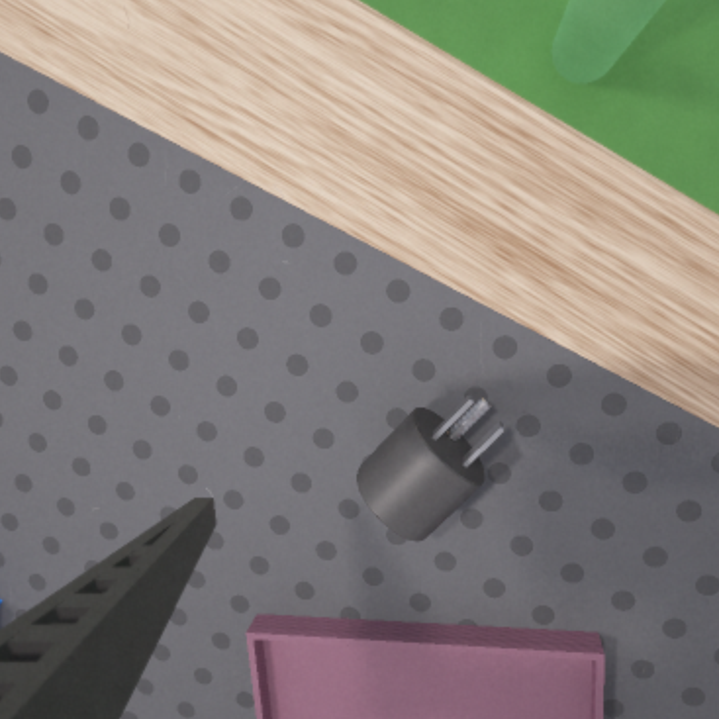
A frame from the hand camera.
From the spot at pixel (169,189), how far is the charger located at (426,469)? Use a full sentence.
A string stretched from the spot at pixel (169,189) to the charger located at (426,469) would measure 0.130 m.
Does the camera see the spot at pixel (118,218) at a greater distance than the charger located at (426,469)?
Yes
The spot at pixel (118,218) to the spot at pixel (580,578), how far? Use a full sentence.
The Euclidean distance from the spot at pixel (118,218) to the spot at pixel (580,578) measures 0.211 m.
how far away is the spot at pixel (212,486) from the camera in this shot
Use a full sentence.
The camera's distance to the spot at pixel (212,486) comes out to 0.228 m.
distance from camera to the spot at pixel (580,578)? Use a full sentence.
The distance from the camera to the spot at pixel (580,578) is 0.205 m.
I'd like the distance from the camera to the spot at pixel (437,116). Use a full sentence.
From where the picture was taken, the spot at pixel (437,116) is about 0.180 m away.
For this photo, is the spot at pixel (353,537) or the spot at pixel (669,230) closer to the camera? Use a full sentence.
Comparing the spot at pixel (353,537) with the spot at pixel (669,230), the nearer to the camera is the spot at pixel (669,230).
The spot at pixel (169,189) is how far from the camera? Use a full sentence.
The distance between the lens and the spot at pixel (169,189) is 0.204 m.
